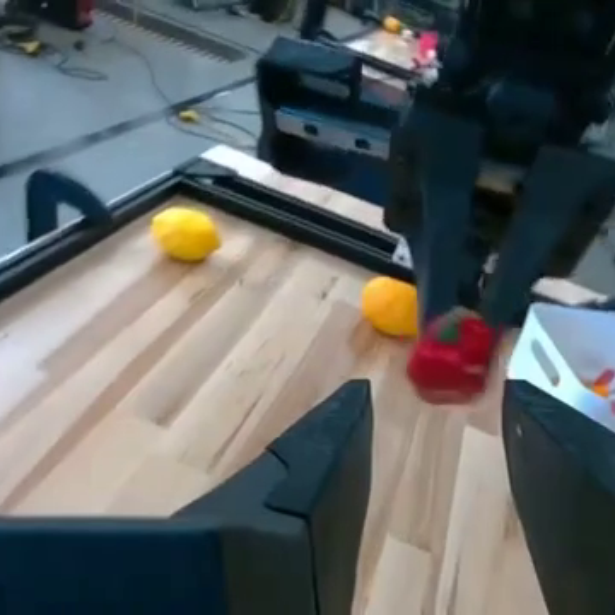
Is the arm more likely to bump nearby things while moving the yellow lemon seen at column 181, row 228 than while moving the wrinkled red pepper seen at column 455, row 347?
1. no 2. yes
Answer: 2.
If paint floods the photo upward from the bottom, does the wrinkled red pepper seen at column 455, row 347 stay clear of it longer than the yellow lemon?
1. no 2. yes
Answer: 1.
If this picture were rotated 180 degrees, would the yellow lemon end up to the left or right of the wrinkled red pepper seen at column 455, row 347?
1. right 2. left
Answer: 1.
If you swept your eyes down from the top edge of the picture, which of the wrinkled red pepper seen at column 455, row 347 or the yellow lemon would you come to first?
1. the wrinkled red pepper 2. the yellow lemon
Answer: 2.
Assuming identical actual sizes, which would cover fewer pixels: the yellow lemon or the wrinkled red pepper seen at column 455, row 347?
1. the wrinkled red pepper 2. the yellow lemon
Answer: 2.
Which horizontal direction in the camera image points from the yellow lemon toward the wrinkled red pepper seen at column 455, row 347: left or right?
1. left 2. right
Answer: 2.
